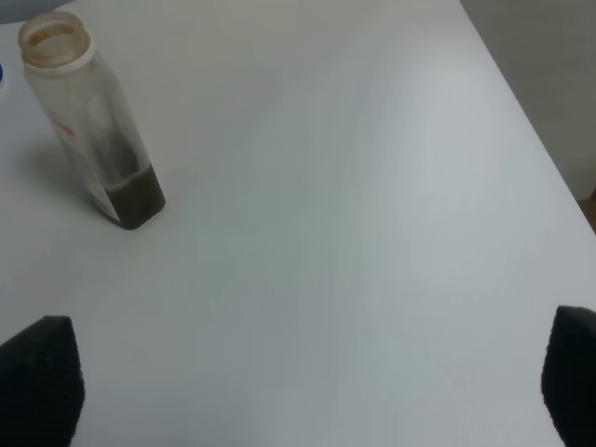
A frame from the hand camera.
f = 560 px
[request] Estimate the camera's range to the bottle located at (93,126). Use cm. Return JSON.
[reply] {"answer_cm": 34.5}
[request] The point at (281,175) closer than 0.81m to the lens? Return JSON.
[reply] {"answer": true}
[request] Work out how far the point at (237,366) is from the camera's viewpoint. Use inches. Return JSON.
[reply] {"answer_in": 14.1}
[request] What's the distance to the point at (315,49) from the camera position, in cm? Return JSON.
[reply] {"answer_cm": 55.6}
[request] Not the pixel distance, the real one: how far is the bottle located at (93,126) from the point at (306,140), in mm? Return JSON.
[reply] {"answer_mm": 190}
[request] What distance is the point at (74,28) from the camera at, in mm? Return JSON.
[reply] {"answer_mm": 323}
